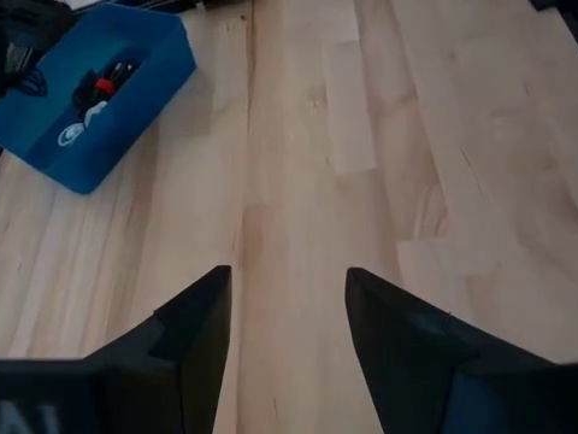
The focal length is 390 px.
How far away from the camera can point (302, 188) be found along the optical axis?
395 millimetres

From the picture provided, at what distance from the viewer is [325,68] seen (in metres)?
0.470

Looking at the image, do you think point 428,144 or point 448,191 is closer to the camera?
point 448,191

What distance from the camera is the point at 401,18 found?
1.574 feet

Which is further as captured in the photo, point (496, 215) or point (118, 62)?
point (118, 62)

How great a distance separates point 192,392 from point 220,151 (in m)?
0.400

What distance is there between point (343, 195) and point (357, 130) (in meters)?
0.079

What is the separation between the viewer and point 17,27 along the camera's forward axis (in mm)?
310

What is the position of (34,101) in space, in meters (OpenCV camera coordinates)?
(-0.362, -0.164, 0.524)

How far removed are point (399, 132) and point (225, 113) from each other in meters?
0.205

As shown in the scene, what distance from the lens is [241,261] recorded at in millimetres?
371

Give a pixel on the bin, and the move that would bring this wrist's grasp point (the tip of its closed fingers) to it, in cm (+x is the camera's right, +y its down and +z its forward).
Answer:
[70,156], offset (-24.7, -8.9, 30.9)

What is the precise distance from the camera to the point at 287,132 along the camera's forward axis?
1.428ft

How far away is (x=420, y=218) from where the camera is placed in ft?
1.155

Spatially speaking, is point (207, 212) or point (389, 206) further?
point (207, 212)

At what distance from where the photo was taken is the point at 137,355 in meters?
0.058

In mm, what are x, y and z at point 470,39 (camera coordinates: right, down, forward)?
(196, -193, 439)

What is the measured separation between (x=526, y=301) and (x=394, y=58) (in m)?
0.290
